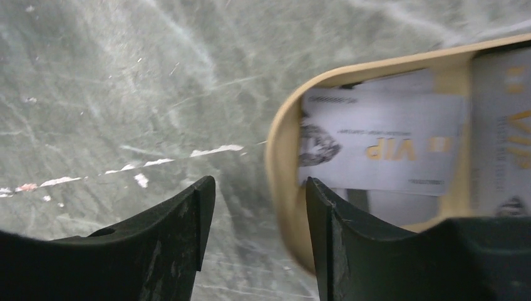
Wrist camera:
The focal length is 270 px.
longest dimension the silvery VIP credit card @ (379, 135)
(Unit: centimeters) Leave out the unit. Answer: 8.9
Is the silvery VIP credit card @ (379, 135) small enough across to fit a 10 cm opening? Write 1 for yes and 0 for no. Answer: 1
Roughly how far is the silvery VIP credit card @ (379, 135) from the tan oval tray @ (448, 61) in the actual scene, in centimeters? Leave out the unit. Answer: 5.0
How far away from the viewer does the tan oval tray sit, in centimeters? Leave out the unit. Answer: 13.8
